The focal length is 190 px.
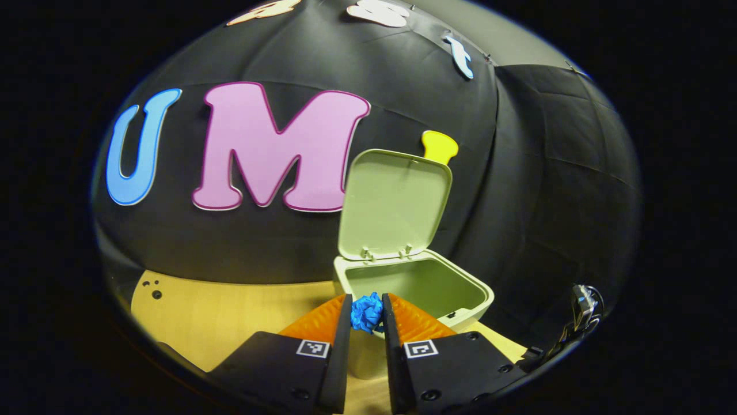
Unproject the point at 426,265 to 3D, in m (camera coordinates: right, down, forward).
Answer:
(0.111, 0.124, 0.356)

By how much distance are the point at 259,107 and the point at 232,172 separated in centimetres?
16.1

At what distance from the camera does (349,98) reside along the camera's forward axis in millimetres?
346

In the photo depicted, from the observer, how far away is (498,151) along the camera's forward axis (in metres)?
0.73

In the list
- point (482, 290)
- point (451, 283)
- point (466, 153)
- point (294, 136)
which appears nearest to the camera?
point (482, 290)

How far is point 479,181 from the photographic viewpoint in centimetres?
72.1

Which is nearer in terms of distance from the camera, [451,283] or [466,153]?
[451,283]

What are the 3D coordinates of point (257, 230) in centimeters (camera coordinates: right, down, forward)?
(-26.3, 4.8, 36.8)

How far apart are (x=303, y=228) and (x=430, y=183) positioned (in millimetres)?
303

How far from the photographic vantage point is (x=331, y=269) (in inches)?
20.24

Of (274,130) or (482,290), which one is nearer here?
(482,290)

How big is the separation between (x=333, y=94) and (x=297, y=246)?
417 millimetres

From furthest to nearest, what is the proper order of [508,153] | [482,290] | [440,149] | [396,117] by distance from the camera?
[508,153], [440,149], [396,117], [482,290]

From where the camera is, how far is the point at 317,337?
7.1cm

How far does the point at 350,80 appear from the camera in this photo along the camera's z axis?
12.88 inches

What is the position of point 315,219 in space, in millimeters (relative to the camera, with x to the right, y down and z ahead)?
(-133, 22, 423)

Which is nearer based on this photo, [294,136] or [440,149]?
[294,136]

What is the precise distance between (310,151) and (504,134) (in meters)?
0.94

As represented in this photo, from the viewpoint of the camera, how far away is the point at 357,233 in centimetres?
28.2

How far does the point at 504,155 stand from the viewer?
0.72 metres

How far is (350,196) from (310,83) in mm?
312

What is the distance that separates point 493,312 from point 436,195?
32.17 inches

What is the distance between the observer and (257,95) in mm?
251
